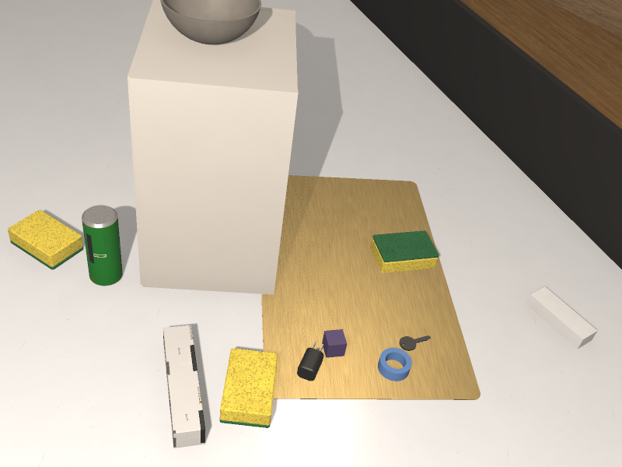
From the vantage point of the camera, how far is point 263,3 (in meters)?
2.022

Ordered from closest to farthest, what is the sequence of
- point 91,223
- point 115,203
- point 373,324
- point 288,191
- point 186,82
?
point 186,82 < point 91,223 < point 373,324 < point 115,203 < point 288,191

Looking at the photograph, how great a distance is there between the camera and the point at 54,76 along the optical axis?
1.591 metres

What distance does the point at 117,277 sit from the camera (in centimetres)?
113.4

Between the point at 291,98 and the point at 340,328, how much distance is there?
1.309 ft

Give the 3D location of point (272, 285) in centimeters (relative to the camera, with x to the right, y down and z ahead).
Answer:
(-6.4, 8.5, 114.8)

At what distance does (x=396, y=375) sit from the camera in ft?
3.443

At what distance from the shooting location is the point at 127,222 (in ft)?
4.118

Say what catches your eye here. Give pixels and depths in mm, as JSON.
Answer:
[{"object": "cube", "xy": [334, 343], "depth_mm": 1062}, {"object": "block", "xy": [561, 317], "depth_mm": 1169}, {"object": "can", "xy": [103, 244], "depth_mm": 1070}, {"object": "sponge", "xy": [46, 239], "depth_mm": 1151}]

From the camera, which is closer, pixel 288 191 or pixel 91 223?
pixel 91 223

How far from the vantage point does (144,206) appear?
102.9 centimetres

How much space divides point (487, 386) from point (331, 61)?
102.6 centimetres

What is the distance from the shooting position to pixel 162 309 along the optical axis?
3.649 ft

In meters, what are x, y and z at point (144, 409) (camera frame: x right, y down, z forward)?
(-0.233, 0.246, 0.972)

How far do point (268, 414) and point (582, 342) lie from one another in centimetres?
54.6

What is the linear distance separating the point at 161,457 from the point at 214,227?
339 mm

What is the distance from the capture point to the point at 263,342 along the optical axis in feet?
3.557

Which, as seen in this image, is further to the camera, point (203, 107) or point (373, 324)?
point (373, 324)
